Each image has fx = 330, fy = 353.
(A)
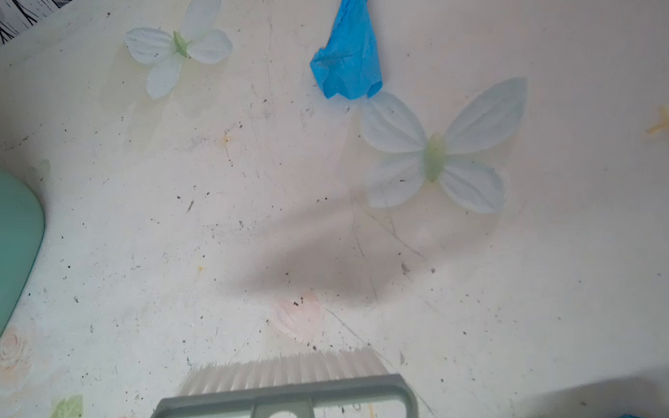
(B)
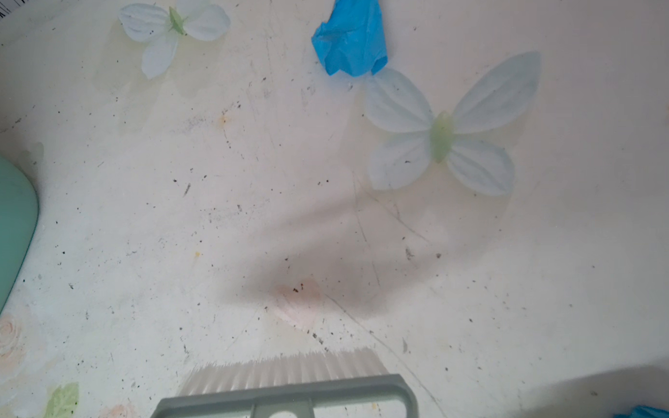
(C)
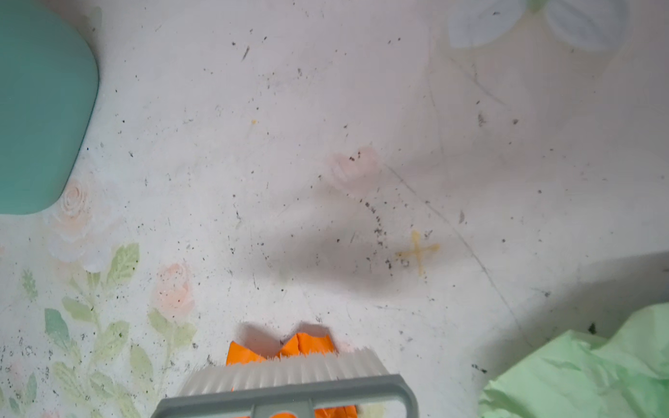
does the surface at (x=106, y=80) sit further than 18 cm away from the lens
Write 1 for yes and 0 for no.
1
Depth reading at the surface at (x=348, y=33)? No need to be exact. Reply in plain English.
Close to 24 cm.
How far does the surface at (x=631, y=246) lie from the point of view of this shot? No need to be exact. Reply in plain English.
About 19 cm.
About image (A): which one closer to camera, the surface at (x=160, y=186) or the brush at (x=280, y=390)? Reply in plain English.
The brush at (x=280, y=390), I think.
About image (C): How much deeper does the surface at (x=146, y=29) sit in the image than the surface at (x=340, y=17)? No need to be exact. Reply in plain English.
About 4 cm.
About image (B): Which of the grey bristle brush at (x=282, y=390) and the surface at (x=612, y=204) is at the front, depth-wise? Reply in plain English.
Pretty sure it's the grey bristle brush at (x=282, y=390).
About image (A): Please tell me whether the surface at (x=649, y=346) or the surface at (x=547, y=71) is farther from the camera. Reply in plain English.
The more distant is the surface at (x=547, y=71).
